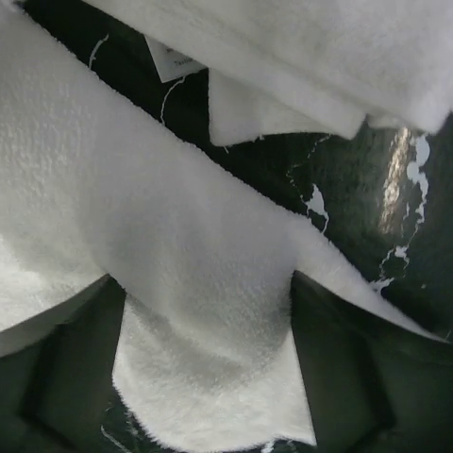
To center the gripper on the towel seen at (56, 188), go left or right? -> left
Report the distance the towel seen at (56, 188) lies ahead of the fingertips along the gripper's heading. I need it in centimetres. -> 0.7
